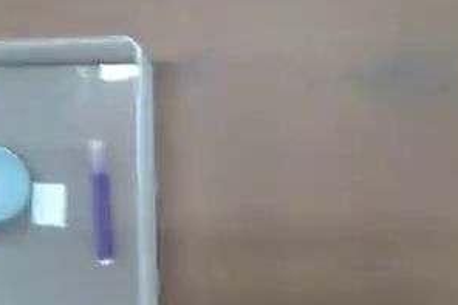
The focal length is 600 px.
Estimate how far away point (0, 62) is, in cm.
63.1
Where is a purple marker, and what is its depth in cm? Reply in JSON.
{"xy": [98, 163], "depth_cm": 64.0}
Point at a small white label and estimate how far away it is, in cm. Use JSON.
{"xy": [47, 194], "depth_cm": 64.6}
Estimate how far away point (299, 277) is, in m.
0.641
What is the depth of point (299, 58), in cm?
62.0
